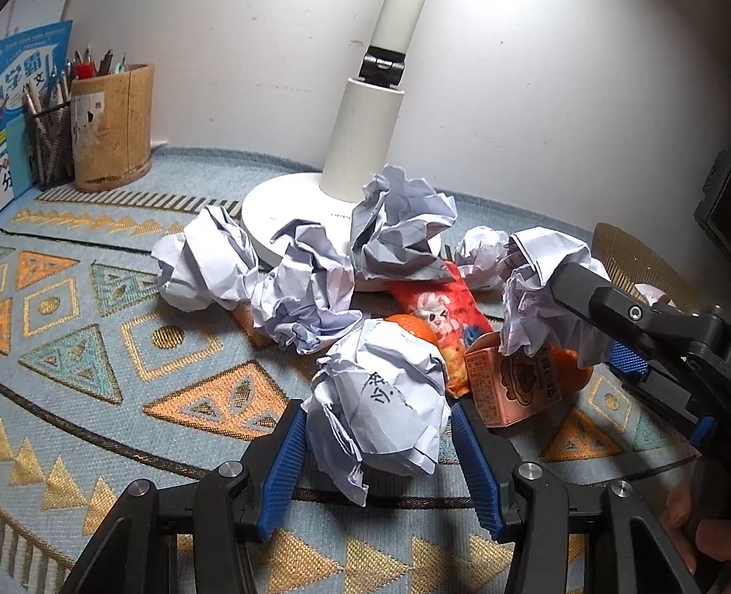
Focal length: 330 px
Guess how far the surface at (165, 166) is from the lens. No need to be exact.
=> Roughly 29 centimeters.
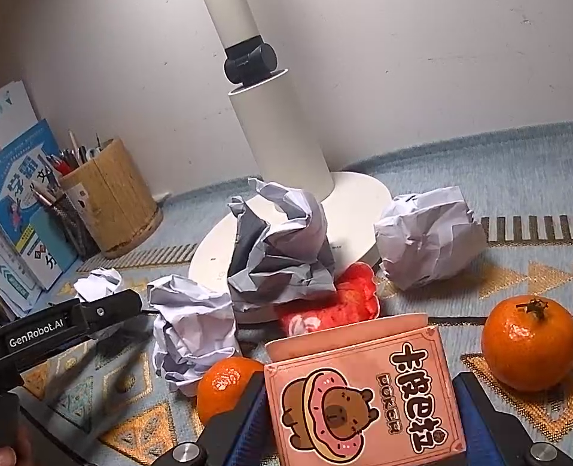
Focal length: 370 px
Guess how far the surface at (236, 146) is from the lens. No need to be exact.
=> Roughly 37 centimeters.
